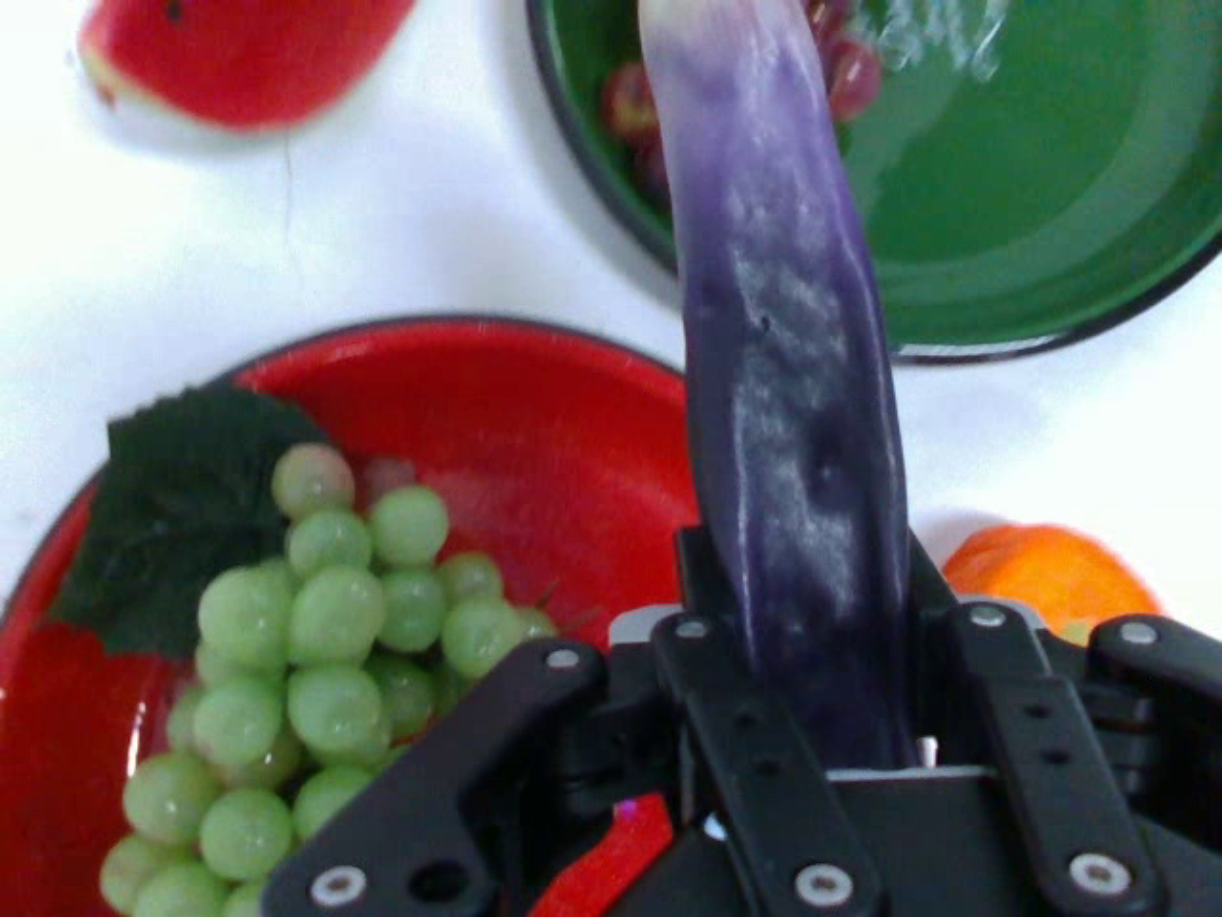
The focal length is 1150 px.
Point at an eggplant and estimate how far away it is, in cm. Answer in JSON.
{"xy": [783, 381], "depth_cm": 16.1}
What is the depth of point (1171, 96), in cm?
33.4
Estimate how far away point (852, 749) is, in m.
0.158
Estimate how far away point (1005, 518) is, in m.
0.329
